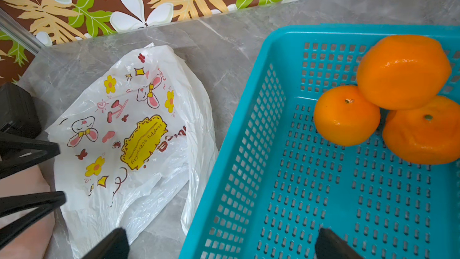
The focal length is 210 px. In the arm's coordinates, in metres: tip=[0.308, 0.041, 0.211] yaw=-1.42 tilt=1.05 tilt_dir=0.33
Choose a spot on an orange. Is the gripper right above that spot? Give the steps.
Orange: pixel (405, 67)
Going straight down, the gripper lands at: (270, 254)
Error right in the picture ~ 0.157 m
Error up in the picture ~ 0.142 m
Picture right, in the arm's axes = (cos(yaw), sin(yaw)) = (cos(-1.42), sin(-1.42)) = (0.150, -0.989)
Picture up, in the arm's axes = (-sin(yaw), cos(yaw)) = (0.989, 0.150)
Move = error right * picture right + error up * picture up = 0.157 * (0.150, -0.989) + 0.142 * (0.989, 0.150) = (0.164, -0.134) m
Goal = tip + move = (0.308, 0.041) + (0.164, -0.134) = (0.472, -0.093) m
Length of the move = sqrt(0.164**2 + (-0.134)**2) = 0.212 m
Lined up (within 0.02 m)? 0.212 >= 0.02, so no
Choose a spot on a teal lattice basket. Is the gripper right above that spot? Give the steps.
Teal lattice basket: pixel (427, 221)
Going straight down, the gripper lands at: (270, 254)
Error right in the picture ~ 0.174 m
Error up in the picture ~ 0.029 m
Picture right, in the arm's axes = (cos(yaw), sin(yaw)) = (cos(-1.42), sin(-1.42)) = (0.150, -0.989)
Picture up, in the arm's axes = (-sin(yaw), cos(yaw)) = (0.989, 0.150)
Move = error right * picture right + error up * picture up = 0.174 * (0.150, -0.989) + 0.029 * (0.989, 0.150) = (0.055, -0.168) m
Goal = tip + move = (0.308, 0.041) + (0.055, -0.168) = (0.363, -0.127) m
Length of the move = sqrt(0.055**2 + (-0.168)**2) = 0.177 m
Lined up (within 0.02 m)? 0.177 >= 0.02, so no
